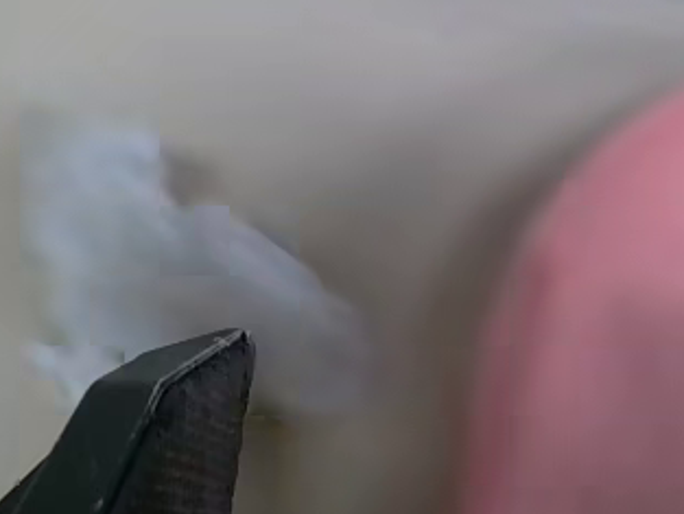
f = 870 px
How far does the camera sit from the spot at (278, 239) (cm)? Just the number.
13.7
How far apart, point to point, are the spot at (90, 257) and the spot at (239, 134) (cm)? Just the number.
3.7
Looking at this photo, is the spot at (239, 134) or the spot at (272, 311) farther from where the picture was taken?
spot at (239, 134)
